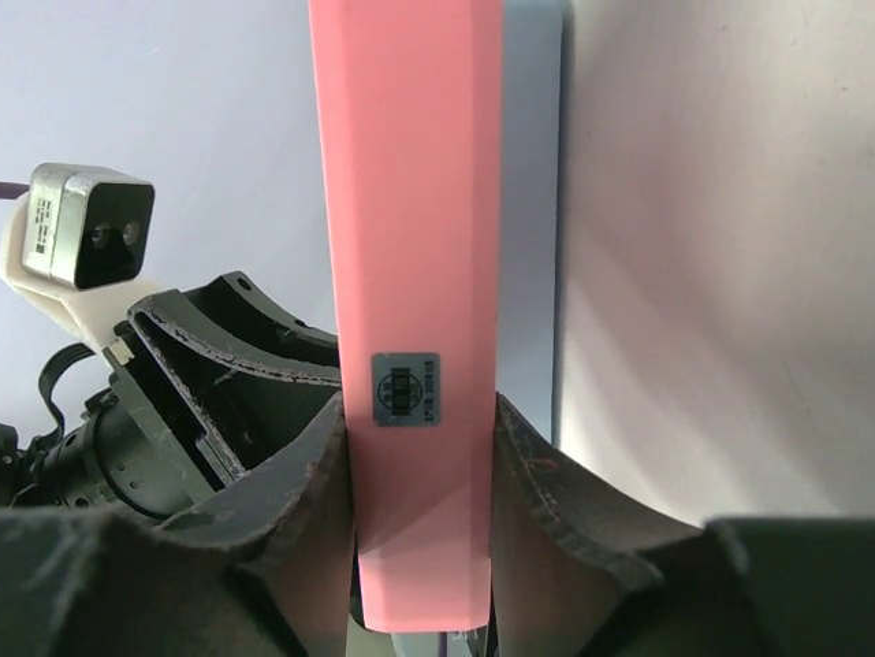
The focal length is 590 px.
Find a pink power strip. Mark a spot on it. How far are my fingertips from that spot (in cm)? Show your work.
Where the fingertips would meet: at (421, 399), depth ≈ 14.9 cm
Pink power strip: at (406, 54), depth ≈ 9.2 cm
Forward = object depth - fingertip depth = 9.2 - 14.9 = -5.7 cm
Right of the fingertips ≈ -0.2 cm
Down from the fingertips ≈ -6.1 cm
Distance = sqrt(forward^2 + right^2 + down^2) = sqrt((-5.7)^2 + (-0.2)^2 + (-6.1)^2) = 8.4 cm
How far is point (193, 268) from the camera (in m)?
0.584
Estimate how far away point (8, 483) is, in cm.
21.7
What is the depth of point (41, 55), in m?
0.473
